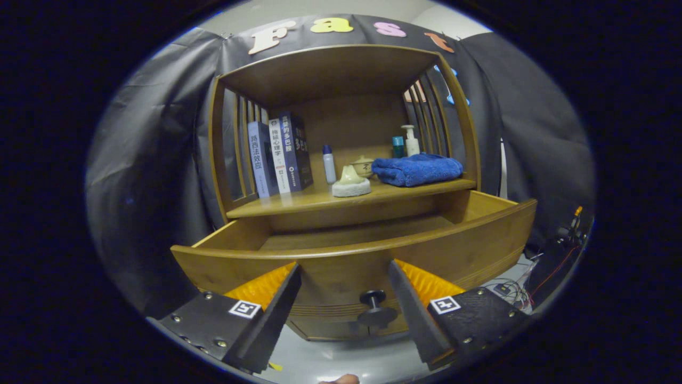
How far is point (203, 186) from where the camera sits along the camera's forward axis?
0.546 m

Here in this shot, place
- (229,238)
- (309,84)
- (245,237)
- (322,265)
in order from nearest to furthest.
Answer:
(322,265)
(229,238)
(245,237)
(309,84)

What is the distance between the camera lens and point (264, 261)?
0.474 ft

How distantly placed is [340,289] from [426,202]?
1.303 feet

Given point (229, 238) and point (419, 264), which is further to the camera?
point (229, 238)

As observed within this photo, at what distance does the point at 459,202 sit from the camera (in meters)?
0.342

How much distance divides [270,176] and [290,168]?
0.064 m

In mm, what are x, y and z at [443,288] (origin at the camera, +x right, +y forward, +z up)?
(64, 86, -67)

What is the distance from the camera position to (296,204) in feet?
1.065

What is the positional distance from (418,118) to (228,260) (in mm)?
635

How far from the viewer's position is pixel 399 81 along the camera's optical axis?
17.11 inches

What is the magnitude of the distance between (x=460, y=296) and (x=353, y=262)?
0.097m

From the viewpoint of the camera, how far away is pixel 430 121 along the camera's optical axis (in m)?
0.444

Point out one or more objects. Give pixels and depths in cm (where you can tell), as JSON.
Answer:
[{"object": "knob", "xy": [375, 310]}, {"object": "cabinet", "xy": [346, 160]}, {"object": "pulled-out drawer", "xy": [367, 261], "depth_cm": 14.4}]

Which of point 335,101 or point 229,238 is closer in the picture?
point 229,238

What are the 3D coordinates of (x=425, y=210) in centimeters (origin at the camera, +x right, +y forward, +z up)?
(23.0, 46.5, -3.9)

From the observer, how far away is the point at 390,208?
46.3 cm

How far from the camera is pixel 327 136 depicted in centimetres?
59.9
